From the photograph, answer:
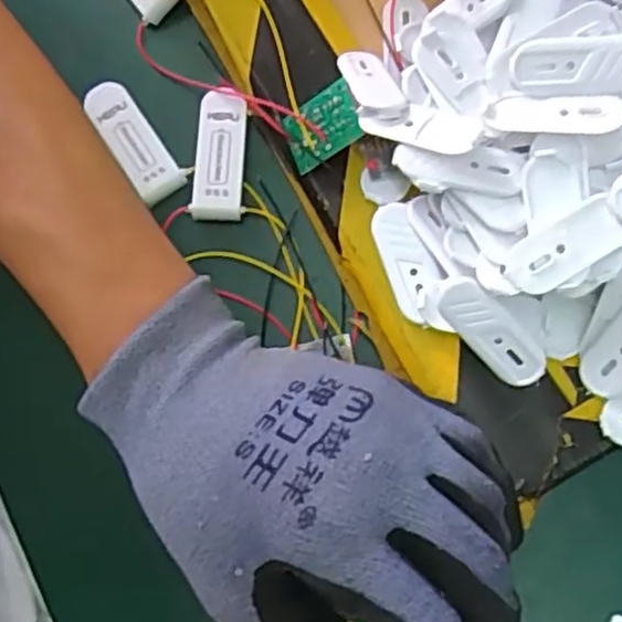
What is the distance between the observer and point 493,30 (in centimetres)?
27.8

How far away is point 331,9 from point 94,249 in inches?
5.62

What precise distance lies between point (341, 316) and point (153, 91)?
0.440ft

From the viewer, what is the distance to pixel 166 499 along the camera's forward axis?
25.1cm

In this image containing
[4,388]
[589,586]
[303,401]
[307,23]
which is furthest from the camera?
[4,388]

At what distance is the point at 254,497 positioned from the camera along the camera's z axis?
0.232m

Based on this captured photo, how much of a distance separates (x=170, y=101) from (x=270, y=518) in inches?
7.72

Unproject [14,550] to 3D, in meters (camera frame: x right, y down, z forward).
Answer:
(-0.151, 0.122, 0.413)

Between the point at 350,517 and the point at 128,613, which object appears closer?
the point at 350,517

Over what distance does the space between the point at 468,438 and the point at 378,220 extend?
9.0 centimetres

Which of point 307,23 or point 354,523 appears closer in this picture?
point 354,523

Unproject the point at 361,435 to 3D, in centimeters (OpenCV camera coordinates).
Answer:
(1.6, 3.7, 23.4)

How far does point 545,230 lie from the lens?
259mm

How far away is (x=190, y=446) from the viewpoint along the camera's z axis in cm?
24.7

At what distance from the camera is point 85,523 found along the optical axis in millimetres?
334

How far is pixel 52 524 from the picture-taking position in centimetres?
33.1

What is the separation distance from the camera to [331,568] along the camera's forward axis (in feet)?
0.726

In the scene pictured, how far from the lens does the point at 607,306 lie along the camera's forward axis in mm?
270

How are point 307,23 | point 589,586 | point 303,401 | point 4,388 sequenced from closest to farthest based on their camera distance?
point 303,401 → point 589,586 → point 307,23 → point 4,388

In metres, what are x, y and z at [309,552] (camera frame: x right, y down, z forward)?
(0.000, 0.068, 0.223)

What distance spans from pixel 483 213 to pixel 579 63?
6.2 centimetres

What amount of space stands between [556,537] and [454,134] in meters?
0.156

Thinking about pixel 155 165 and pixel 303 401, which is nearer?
pixel 303 401
